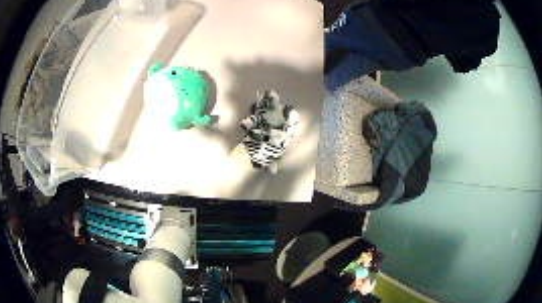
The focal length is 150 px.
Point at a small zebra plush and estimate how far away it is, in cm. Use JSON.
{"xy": [269, 130], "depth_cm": 31.4}
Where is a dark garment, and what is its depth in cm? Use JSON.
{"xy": [405, 146], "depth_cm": 89.9}
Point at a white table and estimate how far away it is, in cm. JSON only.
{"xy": [253, 25], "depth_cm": 34.8}
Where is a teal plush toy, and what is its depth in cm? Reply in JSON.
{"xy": [187, 93], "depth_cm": 23.3}
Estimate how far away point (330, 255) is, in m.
0.86
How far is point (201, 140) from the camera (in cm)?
32.0
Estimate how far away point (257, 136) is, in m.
0.30
